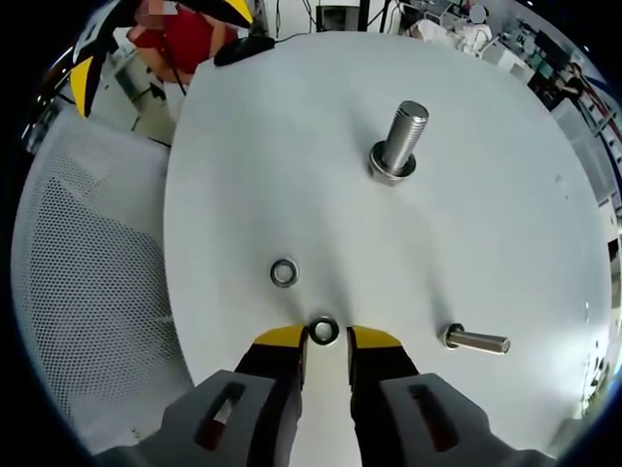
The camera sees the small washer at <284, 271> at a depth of 0.135 meters.
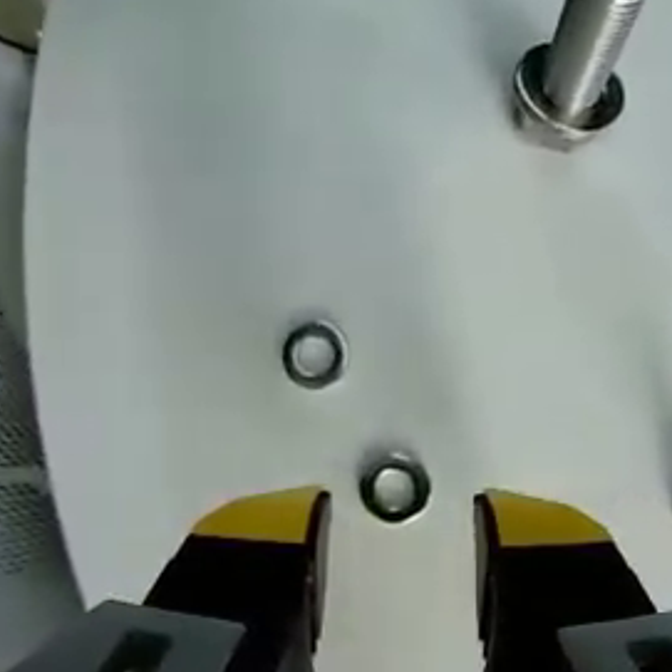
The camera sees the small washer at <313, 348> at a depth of 0.150 meters.
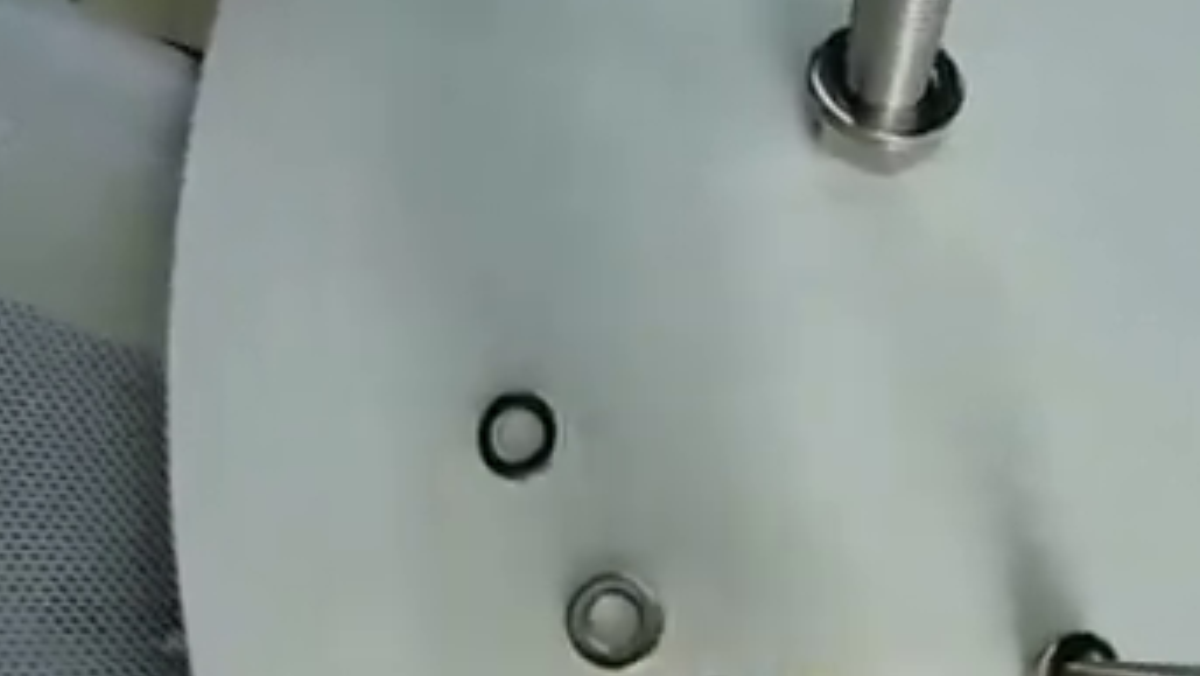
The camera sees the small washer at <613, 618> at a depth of 0.143 meters.
